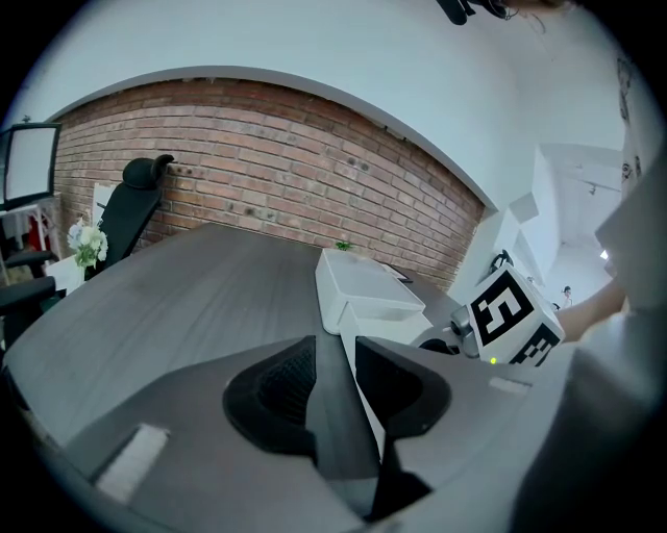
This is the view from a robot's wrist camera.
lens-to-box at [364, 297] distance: 25.3 cm
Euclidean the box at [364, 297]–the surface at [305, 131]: 72.1 cm
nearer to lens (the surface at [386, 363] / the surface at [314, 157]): the surface at [386, 363]
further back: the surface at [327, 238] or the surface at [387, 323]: the surface at [327, 238]
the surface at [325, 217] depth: 73.0 cm
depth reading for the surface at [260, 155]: 55.9 cm
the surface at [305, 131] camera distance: 55.9 cm
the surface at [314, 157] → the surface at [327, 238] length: 38.5 cm
